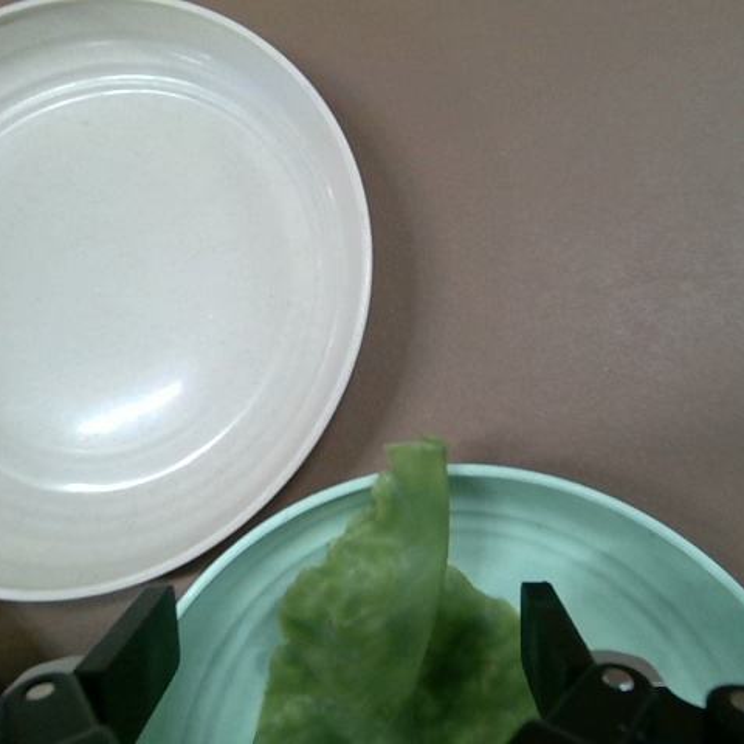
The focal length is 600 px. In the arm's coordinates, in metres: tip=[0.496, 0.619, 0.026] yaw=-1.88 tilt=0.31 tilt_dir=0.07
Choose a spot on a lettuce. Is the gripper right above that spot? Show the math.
Lettuce: pixel (386, 636)
Going straight down, the gripper lands at: (350, 592)
Gap right in the picture: about 0.011 m
Gap up in the picture: about -0.010 m
Picture right, in the arm's axes = (cos(yaw), sin(yaw)) = (cos(-1.88), sin(-1.88)) = (-0.304, -0.953)
Picture up, in the arm's axes = (-sin(yaw), cos(yaw)) = (0.953, -0.304)
Move = gap right * picture right + gap up * picture up = 0.011 * (-0.304, -0.953) + (-0.010) * (0.953, -0.304) = (-0.013, -0.007) m
Target = tip + move = (0.496, 0.619) + (-0.013, -0.007) = (0.483, 0.612) m
Length of the move = sqrt((-0.013)^2 + (-0.007)^2) = 0.015 m
Lined up (within 0.02 m)? 0.015 < 0.02, so yes
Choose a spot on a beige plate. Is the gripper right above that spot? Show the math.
Beige plate: pixel (107, 295)
Going straight down, the gripper lands at: (350, 592)
Gap right in the picture: about -0.089 m
Gap up in the picture: about 0.094 m
Picture right, in the arm's axes = (cos(yaw), sin(yaw)) = (cos(-1.88), sin(-1.88)) = (-0.304, -0.953)
Picture up, in the arm's axes = (-sin(yaw), cos(yaw)) = (0.953, -0.304)
Move = gap right * picture right + gap up * picture up = -0.089 * (-0.304, -0.953) + 0.094 * (0.953, -0.304) = (0.117, 0.056) m
Target = tip + move = (0.496, 0.619) + (0.117, 0.056) = (0.613, 0.675) m
Length of the move = sqrt(0.117^2 + 0.056^2) = 0.130 m
Lined up (within 0.02 m)? 0.130 >= 0.02, so no
